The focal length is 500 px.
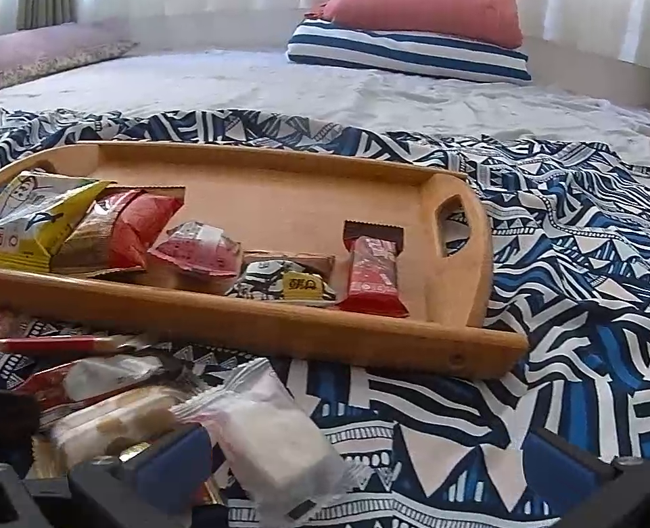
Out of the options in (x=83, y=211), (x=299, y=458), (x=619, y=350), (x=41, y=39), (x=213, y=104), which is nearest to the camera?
(x=299, y=458)

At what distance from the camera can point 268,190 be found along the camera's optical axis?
15.58 inches

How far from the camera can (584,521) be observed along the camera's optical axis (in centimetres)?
6.0

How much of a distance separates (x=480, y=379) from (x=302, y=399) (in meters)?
0.082

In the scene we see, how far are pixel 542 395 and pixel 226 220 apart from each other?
0.770 feet

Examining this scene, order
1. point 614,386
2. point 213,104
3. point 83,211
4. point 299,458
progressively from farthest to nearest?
1. point 213,104
2. point 83,211
3. point 614,386
4. point 299,458

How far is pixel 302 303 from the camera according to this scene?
240 millimetres

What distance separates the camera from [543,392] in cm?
19.6

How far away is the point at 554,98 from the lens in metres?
1.074

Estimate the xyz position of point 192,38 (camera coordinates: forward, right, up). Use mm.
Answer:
(1616, -476, 799)

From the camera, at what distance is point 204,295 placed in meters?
0.226

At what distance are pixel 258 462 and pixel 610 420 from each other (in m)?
0.147

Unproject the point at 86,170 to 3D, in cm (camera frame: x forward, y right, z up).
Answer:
(42.2, -21.9, 8.8)

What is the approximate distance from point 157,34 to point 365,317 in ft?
5.766

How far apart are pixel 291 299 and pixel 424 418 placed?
0.277 feet

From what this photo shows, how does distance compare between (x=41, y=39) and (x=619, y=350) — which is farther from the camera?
(x=41, y=39)

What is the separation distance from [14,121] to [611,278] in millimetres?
822

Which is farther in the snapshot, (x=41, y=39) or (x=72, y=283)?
(x=41, y=39)

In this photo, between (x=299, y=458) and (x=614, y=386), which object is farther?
(x=614, y=386)

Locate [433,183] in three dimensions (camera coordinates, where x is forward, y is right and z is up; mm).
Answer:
(405, 88, 67)

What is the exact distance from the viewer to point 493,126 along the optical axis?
0.691 metres

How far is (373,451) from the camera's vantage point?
0.586 feet

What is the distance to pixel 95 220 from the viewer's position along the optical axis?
0.836 feet
